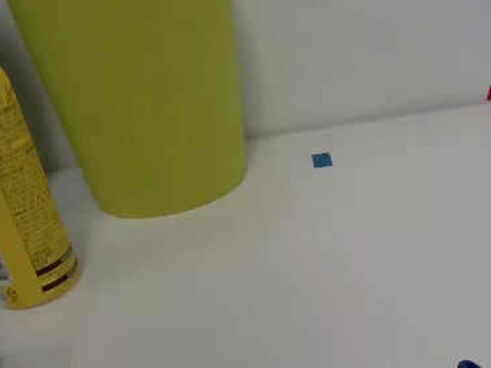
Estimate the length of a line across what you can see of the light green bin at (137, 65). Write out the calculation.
Real span ~ 16.8 cm
Edges: (42, 85), (236, 59)
Span in pixels = sqrt((236 - 42)**2 + (85 - 59)**2) = 196 px
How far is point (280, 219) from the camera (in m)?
0.43
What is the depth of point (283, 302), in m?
0.33
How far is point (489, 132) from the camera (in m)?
0.54
